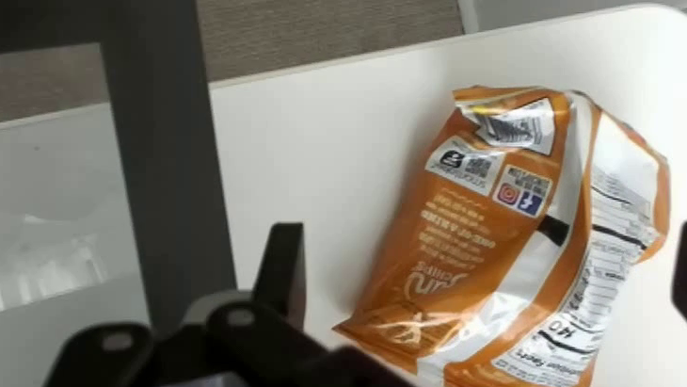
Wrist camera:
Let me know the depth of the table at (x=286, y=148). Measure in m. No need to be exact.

I'd estimate 0.27m.

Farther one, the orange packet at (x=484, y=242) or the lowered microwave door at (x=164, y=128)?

The more distant is the orange packet.

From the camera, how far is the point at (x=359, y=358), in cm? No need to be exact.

Close to 10cm.

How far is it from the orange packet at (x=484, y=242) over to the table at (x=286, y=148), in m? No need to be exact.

Somewhere around 0.09m.

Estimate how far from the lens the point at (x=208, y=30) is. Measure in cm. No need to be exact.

The point at (x=208, y=30) sits about 104cm away.

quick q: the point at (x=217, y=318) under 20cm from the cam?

yes

